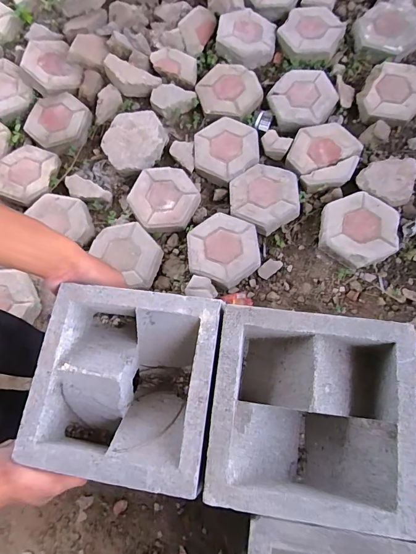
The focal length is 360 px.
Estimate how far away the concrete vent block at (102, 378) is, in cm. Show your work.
Opposite edges: (144, 290), (107, 485)
Physical span ≈ 22.6 cm
Span in pixels = √((144 − 107)² + (485 − 290)²) = 198 px
Depth = focal length × physical span ÷ span in pixels = 360 × 22.6 ÷ 198 = 41.1 cm
